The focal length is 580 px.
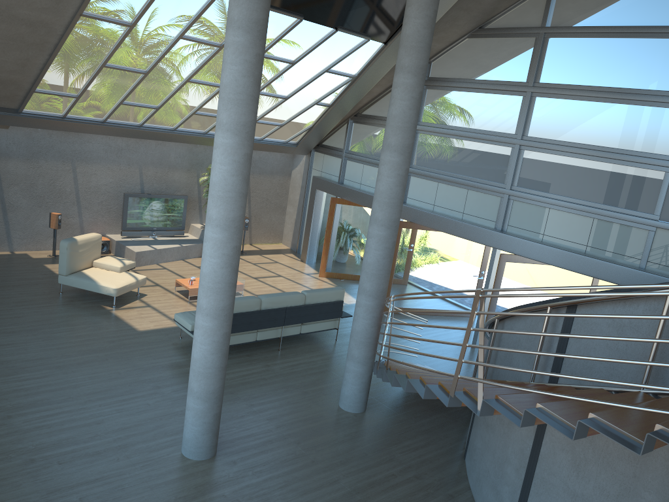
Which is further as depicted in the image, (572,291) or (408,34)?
(572,291)

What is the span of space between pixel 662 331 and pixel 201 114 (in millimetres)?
10193

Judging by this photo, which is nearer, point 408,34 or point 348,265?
point 408,34

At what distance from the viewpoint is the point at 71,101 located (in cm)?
1065

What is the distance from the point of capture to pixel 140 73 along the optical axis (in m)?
10.0

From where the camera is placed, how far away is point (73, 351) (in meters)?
8.25

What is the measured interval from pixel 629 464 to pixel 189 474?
4.09 metres

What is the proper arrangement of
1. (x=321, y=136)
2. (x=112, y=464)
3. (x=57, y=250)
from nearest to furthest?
(x=112, y=464)
(x=57, y=250)
(x=321, y=136)

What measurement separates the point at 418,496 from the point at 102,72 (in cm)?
828

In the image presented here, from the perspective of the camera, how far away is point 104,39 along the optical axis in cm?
890

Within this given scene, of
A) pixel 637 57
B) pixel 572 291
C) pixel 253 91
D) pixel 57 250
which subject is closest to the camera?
pixel 253 91

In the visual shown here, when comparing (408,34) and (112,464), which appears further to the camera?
(408,34)

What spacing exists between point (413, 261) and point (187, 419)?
6888 mm

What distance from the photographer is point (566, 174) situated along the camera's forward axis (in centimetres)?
953

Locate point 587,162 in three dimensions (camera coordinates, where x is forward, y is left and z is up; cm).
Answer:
(928, -405, 142)

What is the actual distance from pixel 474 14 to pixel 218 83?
4825mm

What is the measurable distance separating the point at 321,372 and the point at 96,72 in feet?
20.4

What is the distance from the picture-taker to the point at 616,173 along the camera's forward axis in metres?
8.98

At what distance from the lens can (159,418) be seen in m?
6.87

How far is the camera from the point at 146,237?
1382 cm

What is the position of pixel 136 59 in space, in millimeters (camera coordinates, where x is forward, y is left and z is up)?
(9634, 3286, 3178)

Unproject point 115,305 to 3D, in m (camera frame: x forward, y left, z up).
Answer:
(10.18, 3.85, -0.96)

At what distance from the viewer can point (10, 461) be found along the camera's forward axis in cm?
572
